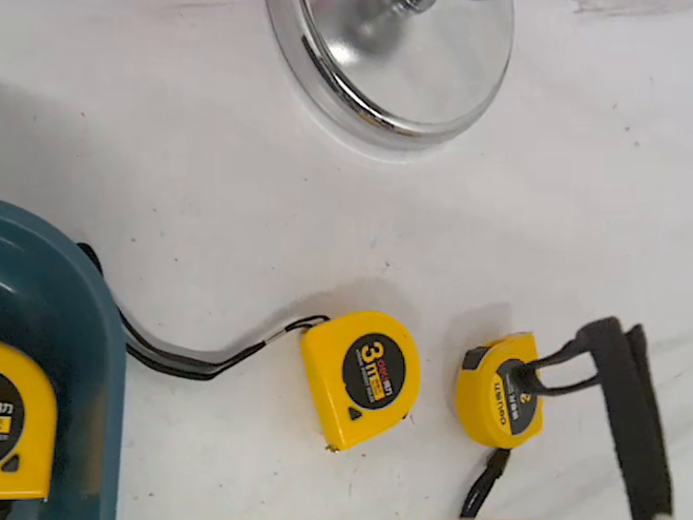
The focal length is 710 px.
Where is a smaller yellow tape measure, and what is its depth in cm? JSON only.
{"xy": [359, 352], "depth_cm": 34.3}
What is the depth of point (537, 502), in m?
0.44
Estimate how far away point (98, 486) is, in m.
0.24
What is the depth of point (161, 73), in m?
0.32
